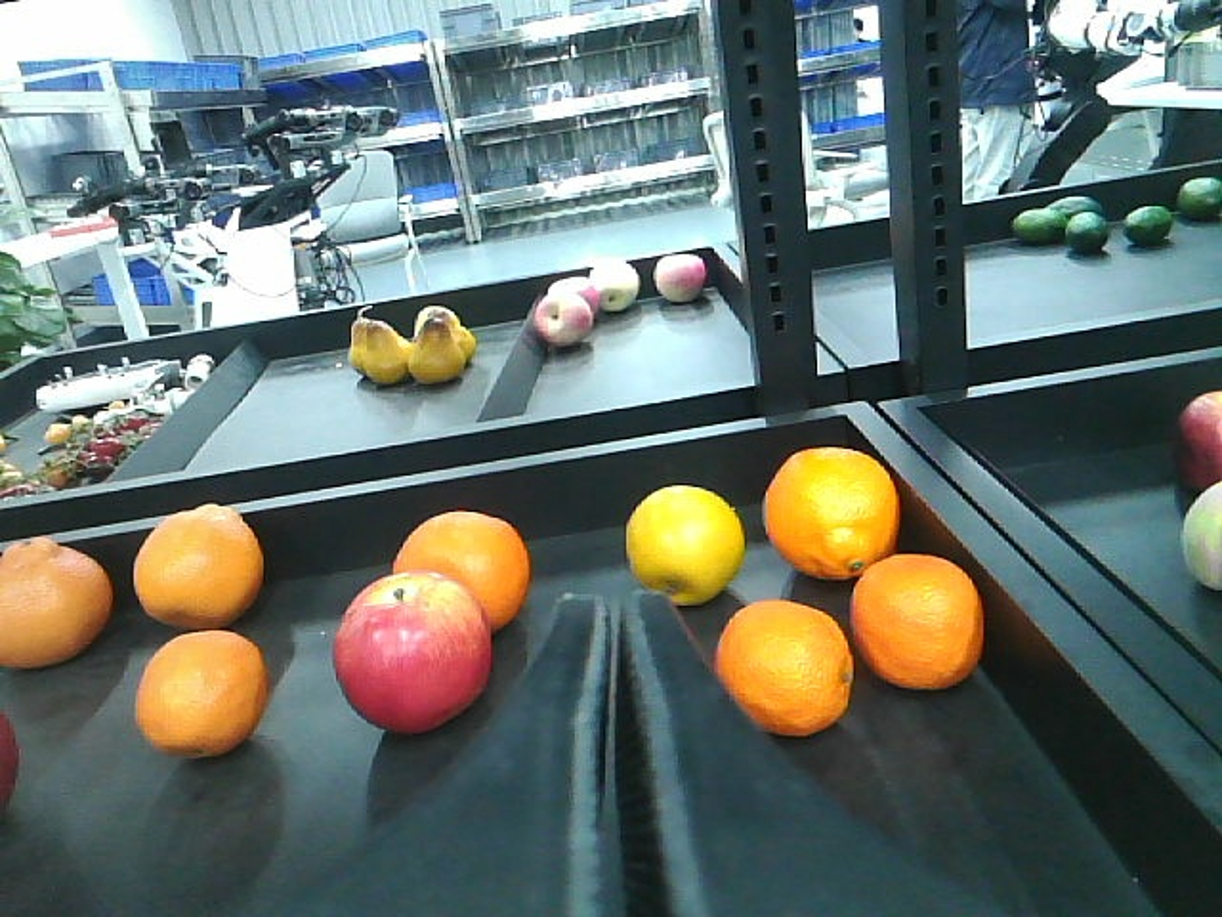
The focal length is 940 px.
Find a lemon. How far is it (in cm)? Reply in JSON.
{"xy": [684, 539], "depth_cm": 64.4}
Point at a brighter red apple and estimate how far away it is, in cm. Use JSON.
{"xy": [413, 639], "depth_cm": 55.9}
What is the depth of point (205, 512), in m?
0.765
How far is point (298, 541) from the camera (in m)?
0.813
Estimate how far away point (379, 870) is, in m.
0.063
